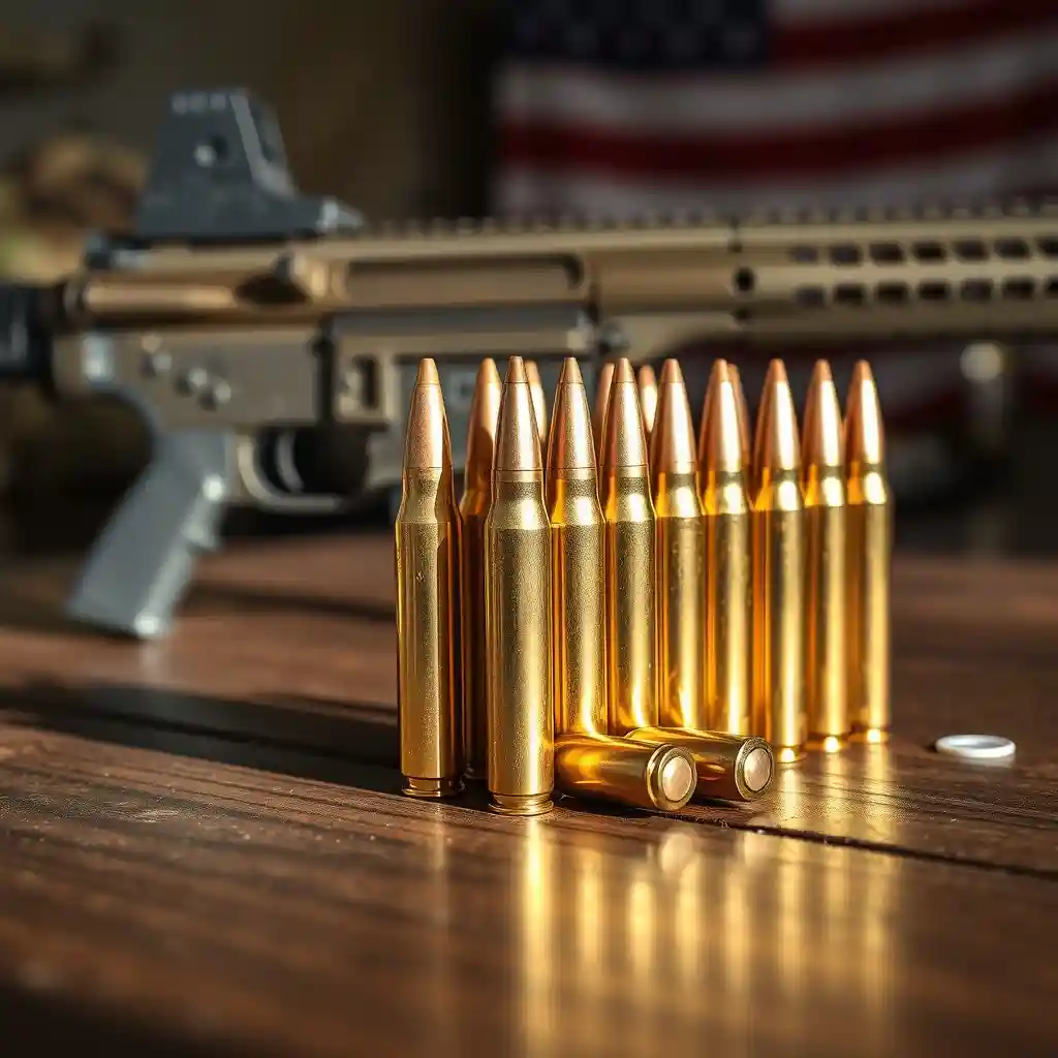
**Question:** The trigger guard at (273, 494) is how far from the pistol grip at (157, 535)? Report lengths in millimetres. No need to be exact.
**Answer:** 55 millimeters

**Question:** Depth check: which is nearer the camera, the point at (934, 885) or the pistol grip?
**Answer:** the point at (934, 885)

**Question:** How far would I have to move to get from the point at (934, 885) to the point at (192, 849) in a straight line? Report lengths in millimetres. No need to be exact.
**Answer:** 186 millimeters

